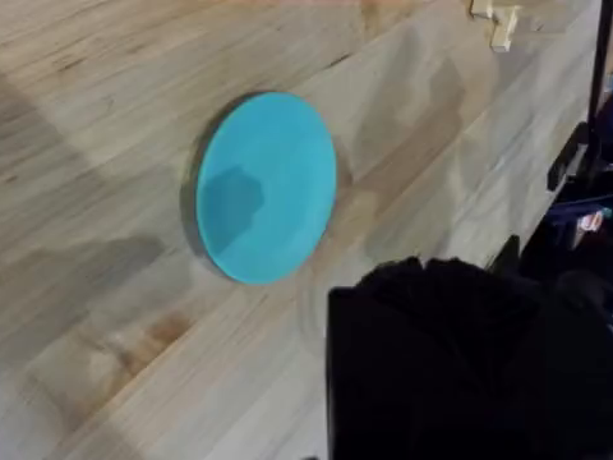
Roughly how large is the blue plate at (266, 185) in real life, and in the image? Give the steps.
Real size ≈ 11.4 cm
Edges: (266, 92), (266, 283)
Size in the image = 283 - 92 = 191 px
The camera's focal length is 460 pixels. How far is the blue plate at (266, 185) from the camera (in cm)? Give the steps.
Distance = focal length × real size / size in the image = 460 × 11.4 / 191 = 27.5 cm
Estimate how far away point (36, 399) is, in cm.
20.5
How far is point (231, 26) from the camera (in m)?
0.241
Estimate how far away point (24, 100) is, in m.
0.177
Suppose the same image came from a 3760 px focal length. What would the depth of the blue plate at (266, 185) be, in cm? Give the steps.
Distance = focal length × real size / size in the image = 3760 × 11.4 / 191 = 224.4 cm
